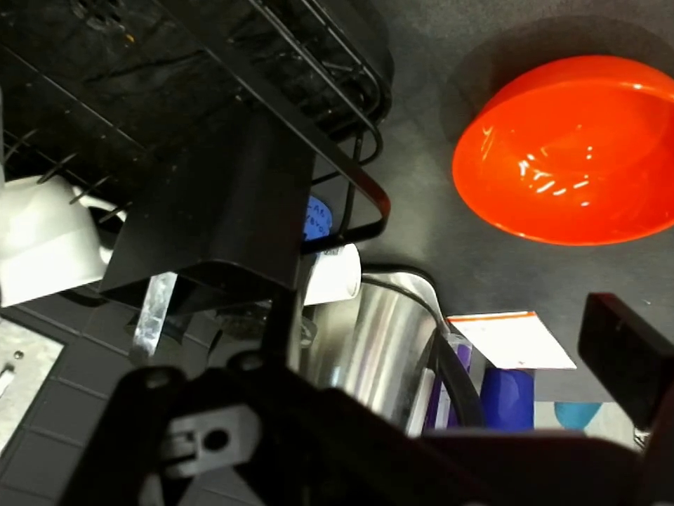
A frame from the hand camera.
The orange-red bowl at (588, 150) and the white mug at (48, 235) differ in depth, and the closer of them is the orange-red bowl.
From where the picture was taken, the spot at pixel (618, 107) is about twelve inches away.
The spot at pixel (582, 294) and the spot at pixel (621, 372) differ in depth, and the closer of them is the spot at pixel (621, 372).
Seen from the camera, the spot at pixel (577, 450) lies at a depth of four inches.
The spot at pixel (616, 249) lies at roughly sixteen inches from the camera.
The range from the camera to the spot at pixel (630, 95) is eleven inches.
